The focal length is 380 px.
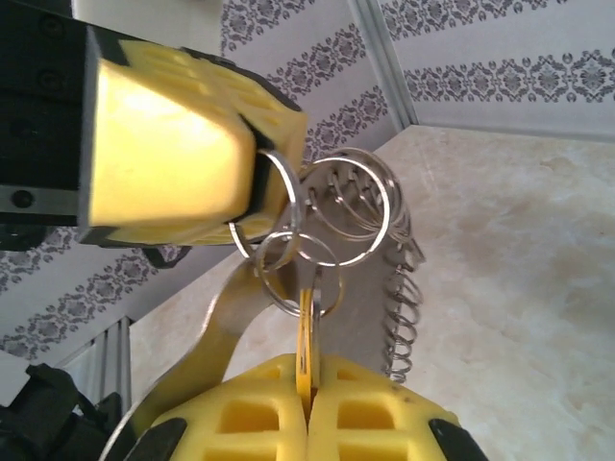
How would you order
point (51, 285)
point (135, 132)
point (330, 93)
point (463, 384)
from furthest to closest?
point (330, 93) → point (51, 285) → point (463, 384) → point (135, 132)

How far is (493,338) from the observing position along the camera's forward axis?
350 millimetres

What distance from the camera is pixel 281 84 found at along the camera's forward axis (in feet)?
2.40

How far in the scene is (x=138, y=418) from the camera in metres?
0.07

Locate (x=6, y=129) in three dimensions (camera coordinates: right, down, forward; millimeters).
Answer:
(-89, -31, 111)

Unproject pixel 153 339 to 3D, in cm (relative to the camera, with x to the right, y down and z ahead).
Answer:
(-25.6, 17.4, 62.3)

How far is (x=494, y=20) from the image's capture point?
1.817ft

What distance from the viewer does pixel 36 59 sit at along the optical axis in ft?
0.35

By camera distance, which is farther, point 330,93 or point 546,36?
point 330,93

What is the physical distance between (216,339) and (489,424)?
0.978 ft

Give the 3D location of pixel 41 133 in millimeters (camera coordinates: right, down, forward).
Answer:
(-82, -31, 116)

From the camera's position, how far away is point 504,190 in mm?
505

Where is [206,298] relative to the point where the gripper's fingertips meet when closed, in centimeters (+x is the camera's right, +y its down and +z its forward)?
(-17.5, 7.4, 55.7)

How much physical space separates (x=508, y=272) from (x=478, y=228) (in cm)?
8.8

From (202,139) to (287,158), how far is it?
0.02 metres

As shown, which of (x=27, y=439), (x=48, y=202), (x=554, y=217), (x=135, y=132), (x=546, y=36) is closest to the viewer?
(x=135, y=132)

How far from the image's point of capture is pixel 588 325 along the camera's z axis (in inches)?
12.57

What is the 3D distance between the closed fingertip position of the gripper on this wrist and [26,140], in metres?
0.11

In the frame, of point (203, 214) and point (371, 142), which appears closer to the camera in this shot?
point (203, 214)

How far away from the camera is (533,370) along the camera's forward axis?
31.2 centimetres

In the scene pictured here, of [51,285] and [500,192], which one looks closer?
[500,192]

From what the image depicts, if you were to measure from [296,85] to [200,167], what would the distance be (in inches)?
28.72

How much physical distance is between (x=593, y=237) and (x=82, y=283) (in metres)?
0.77

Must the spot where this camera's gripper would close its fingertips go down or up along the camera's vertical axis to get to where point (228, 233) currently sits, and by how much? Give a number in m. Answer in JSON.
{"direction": "up", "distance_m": 0.035}

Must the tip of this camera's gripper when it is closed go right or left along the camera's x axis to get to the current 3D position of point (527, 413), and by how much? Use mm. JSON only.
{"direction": "right", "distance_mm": 169}

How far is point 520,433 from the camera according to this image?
281mm

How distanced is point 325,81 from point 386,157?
200mm
